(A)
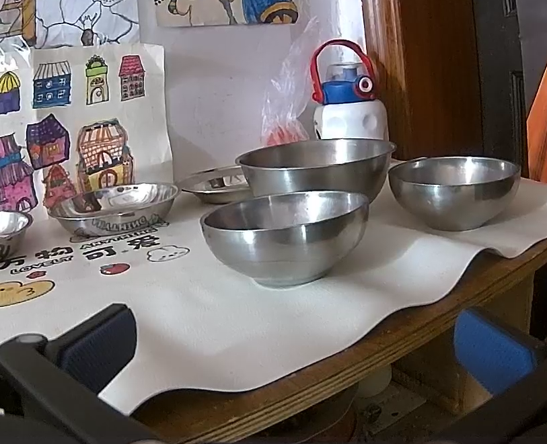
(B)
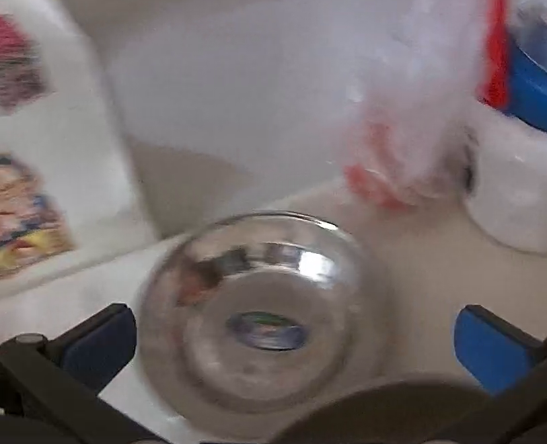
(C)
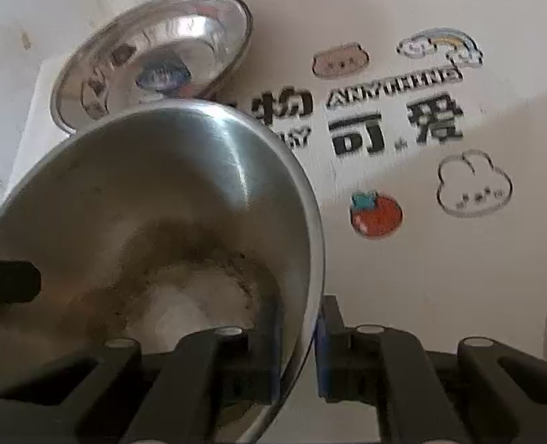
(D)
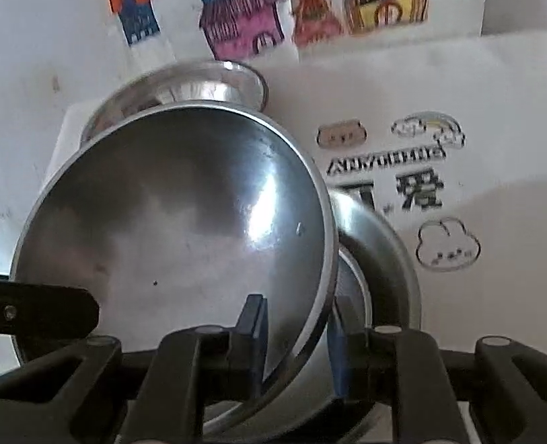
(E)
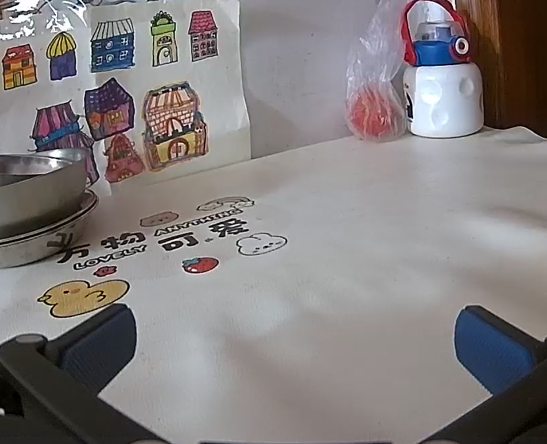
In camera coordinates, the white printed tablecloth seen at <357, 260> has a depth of 35.6 cm.
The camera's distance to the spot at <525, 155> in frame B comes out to 25.1 cm.
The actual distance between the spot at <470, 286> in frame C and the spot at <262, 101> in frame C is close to 18.4 cm.
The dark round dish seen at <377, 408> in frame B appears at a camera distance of 20.8 cm.
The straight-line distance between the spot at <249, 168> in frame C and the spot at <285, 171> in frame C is 1.8 cm.
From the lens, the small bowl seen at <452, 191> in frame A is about 39.9 cm away.
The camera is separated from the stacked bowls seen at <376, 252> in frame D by 22.9 cm.
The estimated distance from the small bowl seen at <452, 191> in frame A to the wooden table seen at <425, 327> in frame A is 14.9 cm.
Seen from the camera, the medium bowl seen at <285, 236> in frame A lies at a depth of 33.4 cm.
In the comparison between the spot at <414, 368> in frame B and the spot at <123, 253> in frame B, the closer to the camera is the spot at <414, 368> in frame B.
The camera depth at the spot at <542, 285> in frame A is 86.2 cm.
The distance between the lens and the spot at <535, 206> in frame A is 45.9 cm.
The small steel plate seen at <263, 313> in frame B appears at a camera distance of 32.0 cm.
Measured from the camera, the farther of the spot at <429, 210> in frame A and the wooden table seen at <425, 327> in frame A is the spot at <429, 210> in frame A.
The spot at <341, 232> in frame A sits 33.6 cm from the camera.
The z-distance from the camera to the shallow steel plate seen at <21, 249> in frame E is 40.0 cm.
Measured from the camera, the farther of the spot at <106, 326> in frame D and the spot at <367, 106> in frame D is the spot at <367, 106> in frame D.
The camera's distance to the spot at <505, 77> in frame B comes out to 24.0 cm.
